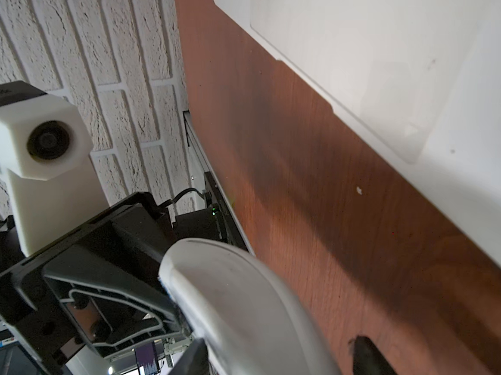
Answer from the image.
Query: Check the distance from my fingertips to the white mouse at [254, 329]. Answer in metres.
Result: ~0.017 metres
